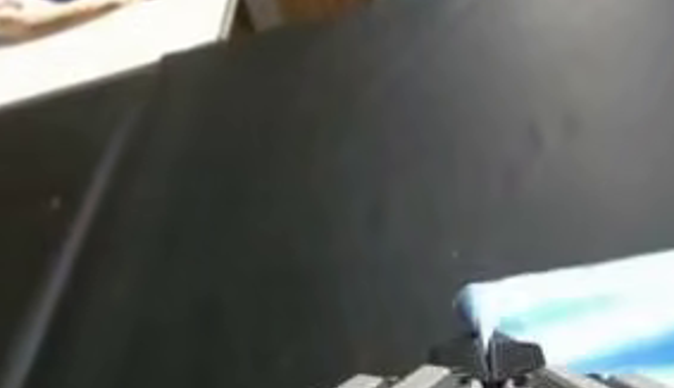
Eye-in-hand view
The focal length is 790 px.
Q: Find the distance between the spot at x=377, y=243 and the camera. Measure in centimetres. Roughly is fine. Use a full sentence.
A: In this image, the depth of the spot at x=377, y=243 is roughly 34 centimetres.
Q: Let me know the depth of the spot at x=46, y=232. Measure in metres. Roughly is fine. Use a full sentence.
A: Seen from the camera, the spot at x=46, y=232 lies at a depth of 0.44 metres.
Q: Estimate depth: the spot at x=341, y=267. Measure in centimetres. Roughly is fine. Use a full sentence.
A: Looking through the camera, the spot at x=341, y=267 is about 34 centimetres away.
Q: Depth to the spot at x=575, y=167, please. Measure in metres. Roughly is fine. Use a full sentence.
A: Along the camera's viewing axis, the spot at x=575, y=167 is 0.34 metres out.
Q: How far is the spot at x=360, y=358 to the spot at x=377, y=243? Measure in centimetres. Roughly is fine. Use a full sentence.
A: Between the spot at x=360, y=358 and the spot at x=377, y=243, the distance is 6 centimetres.
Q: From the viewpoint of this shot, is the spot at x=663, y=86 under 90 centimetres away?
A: yes
